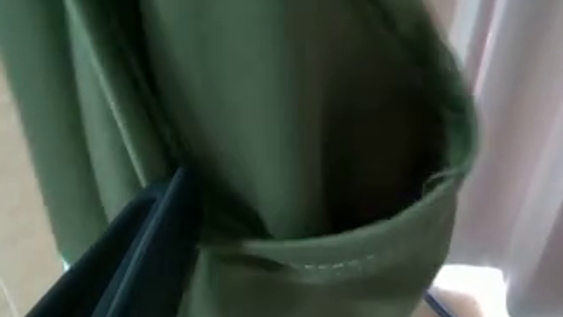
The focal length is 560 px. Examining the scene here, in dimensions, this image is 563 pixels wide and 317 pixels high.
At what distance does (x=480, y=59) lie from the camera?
0.798 meters

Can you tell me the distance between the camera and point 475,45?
0.775m

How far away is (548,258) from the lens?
88.3 centimetres

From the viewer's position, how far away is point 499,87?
79.5 centimetres

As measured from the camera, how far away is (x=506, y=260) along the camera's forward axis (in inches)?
38.41

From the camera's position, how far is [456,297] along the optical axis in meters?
1.005

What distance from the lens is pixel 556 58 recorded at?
27.30 inches

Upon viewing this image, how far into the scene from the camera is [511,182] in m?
0.869
